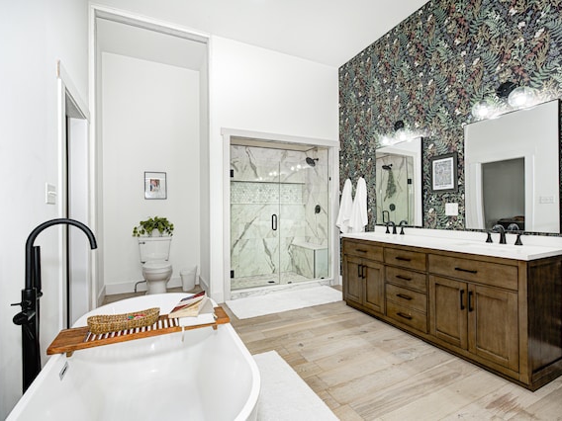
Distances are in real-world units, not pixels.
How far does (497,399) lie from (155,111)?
4.80 metres

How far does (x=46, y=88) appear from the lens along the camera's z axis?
1.68m

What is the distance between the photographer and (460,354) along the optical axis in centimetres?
226

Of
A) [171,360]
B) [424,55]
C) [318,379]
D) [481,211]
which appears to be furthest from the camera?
[424,55]

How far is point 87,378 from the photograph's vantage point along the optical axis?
4.47 ft

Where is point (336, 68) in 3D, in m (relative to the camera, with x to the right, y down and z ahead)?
(0.86, -2.18, 4.57)

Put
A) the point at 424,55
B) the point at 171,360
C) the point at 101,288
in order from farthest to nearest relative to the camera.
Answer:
the point at 101,288 > the point at 424,55 > the point at 171,360

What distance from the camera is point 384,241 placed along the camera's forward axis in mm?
2958

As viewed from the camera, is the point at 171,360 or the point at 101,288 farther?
the point at 101,288

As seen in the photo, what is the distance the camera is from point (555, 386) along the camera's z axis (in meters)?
1.93

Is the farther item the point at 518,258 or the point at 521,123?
the point at 521,123

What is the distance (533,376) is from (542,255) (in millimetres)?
763

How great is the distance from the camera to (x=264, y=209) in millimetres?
4848

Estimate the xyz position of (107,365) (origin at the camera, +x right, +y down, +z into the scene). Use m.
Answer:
(-0.88, 0.79, 1.51)

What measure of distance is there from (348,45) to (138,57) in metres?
2.94

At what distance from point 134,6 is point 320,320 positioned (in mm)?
3915

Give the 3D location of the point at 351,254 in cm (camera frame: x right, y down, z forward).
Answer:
(82, 51, 342)

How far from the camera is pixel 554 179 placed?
2.15 meters

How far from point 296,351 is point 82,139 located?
273 cm

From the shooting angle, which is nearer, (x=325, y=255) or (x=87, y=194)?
(x=87, y=194)

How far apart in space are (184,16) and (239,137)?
1.48 meters

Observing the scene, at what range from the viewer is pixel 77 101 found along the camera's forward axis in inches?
95.2

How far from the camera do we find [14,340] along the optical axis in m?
1.24
